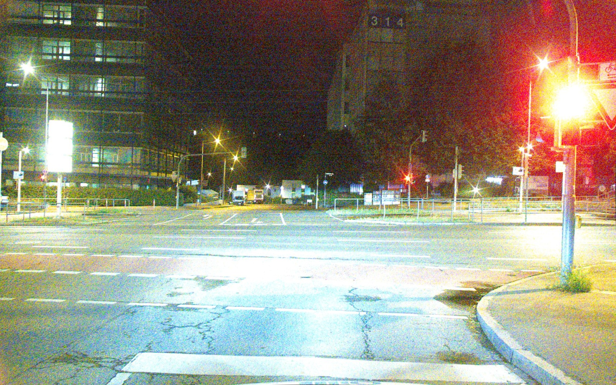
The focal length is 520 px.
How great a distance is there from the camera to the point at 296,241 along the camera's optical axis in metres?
16.3

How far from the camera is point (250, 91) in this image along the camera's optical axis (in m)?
27.7

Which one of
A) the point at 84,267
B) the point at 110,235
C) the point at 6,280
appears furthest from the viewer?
the point at 110,235

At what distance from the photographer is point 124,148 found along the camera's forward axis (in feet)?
193

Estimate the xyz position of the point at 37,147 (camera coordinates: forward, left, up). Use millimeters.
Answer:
(58401, 31064, 4556)

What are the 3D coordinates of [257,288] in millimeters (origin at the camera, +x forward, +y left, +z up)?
(8361, 894, -1520)

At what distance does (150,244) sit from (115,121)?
48561 millimetres

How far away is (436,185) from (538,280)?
53.9m

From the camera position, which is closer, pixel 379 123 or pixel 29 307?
pixel 29 307

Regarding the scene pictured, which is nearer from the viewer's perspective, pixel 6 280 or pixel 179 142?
pixel 6 280

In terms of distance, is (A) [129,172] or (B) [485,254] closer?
(B) [485,254]

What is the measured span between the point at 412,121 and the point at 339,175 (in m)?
9.77

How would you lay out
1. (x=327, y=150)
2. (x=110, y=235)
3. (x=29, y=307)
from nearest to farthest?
(x=29, y=307), (x=110, y=235), (x=327, y=150)

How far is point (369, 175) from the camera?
52.2 m

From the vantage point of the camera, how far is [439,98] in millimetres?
53596

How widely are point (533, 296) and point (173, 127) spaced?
6867 centimetres

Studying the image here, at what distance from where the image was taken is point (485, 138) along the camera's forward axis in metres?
51.1

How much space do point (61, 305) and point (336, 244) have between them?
31.5ft

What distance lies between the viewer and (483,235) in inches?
738

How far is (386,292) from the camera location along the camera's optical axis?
8.30 metres

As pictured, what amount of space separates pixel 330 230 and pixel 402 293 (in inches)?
476

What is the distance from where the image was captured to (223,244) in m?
15.0

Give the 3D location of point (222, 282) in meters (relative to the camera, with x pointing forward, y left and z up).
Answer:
(8.79, 1.54, -1.50)
